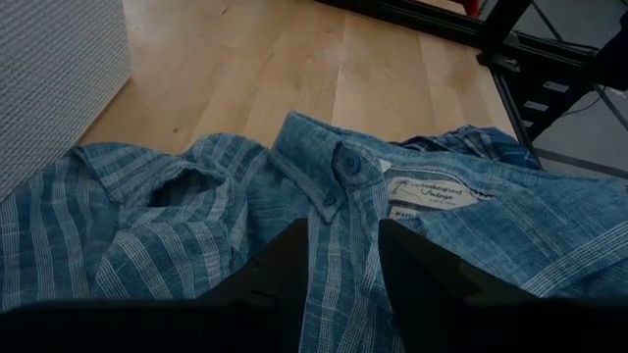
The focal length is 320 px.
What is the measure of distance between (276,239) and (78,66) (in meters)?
0.247

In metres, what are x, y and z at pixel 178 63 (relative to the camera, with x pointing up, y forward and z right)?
(0.131, 0.355, -0.156)

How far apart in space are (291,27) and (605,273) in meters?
0.443

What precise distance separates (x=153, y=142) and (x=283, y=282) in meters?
0.265

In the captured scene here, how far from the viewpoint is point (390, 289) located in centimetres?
9.4

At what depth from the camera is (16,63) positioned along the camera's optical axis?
0.607 feet

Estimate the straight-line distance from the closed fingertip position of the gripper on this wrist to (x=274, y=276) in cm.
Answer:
4.7

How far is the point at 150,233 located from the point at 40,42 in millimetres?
142

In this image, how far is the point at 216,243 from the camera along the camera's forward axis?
19.5cm

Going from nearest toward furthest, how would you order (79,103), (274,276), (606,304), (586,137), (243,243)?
1. (606,304)
2. (274,276)
3. (243,243)
4. (79,103)
5. (586,137)

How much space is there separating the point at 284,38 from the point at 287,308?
426 millimetres

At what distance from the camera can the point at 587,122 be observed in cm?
197.6

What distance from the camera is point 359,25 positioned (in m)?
0.501

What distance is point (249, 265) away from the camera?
2.84 inches

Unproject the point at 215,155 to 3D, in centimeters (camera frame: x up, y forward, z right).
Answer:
(1.9, 24.2, -7.7)

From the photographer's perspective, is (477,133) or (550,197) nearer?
(550,197)

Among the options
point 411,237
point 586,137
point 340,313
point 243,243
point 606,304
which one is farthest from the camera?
point 586,137

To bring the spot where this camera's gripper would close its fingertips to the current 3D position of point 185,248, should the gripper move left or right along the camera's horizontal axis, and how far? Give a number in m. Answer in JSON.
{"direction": "left", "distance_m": 0.087}

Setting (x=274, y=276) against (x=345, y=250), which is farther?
(x=345, y=250)

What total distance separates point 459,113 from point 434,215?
1.008 feet

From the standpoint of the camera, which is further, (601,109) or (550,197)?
(601,109)

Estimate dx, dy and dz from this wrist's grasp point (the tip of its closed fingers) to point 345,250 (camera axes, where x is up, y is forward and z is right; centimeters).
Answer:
(-1.7, 5.1, 0.5)

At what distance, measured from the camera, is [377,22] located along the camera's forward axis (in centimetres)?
52.3

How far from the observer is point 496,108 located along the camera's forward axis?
0.438 m

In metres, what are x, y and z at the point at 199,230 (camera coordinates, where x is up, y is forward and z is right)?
(-0.031, 0.193, -0.071)

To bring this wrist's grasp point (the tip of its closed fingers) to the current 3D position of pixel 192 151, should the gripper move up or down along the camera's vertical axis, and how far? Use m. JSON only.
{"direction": "up", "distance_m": 0.041}

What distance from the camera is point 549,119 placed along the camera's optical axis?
616 millimetres
